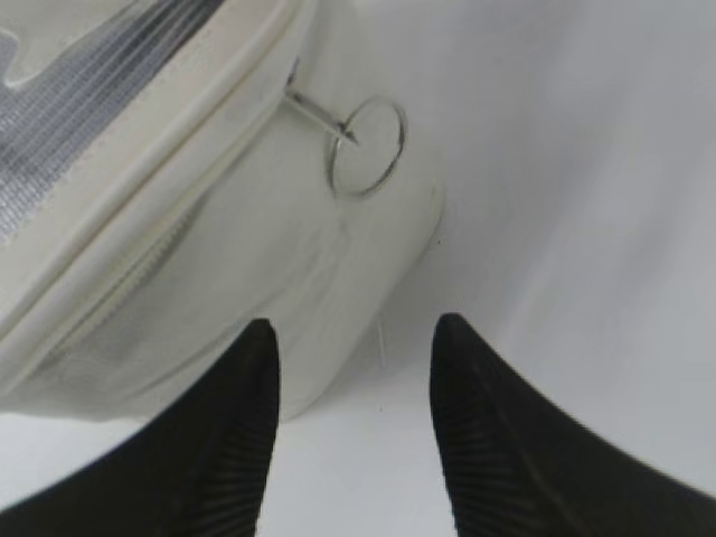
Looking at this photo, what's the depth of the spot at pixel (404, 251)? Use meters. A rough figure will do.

0.19

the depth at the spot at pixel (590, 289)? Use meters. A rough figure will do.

0.17

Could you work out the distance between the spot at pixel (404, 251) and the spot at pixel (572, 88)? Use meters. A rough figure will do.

0.08

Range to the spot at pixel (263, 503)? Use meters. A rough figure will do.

0.19

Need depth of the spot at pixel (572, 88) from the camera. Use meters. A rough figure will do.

0.19

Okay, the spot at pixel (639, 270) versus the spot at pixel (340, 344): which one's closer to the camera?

spot at pixel (639, 270)

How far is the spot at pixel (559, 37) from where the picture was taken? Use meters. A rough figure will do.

0.19

